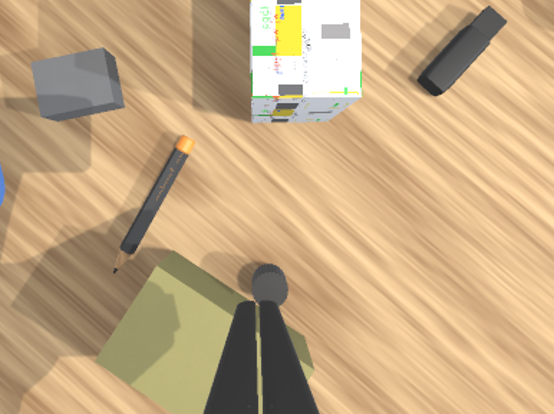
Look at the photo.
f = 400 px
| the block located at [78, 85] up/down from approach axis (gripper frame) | up 28 millimeters |
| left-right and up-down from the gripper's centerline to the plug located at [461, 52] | right 124 millimeters, then up 45 millimeters |
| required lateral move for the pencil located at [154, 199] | left |
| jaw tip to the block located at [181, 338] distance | 123 millimeters |
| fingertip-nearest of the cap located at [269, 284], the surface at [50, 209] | the cap located at [269, 284] |
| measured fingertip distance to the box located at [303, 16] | 121 millimeters |
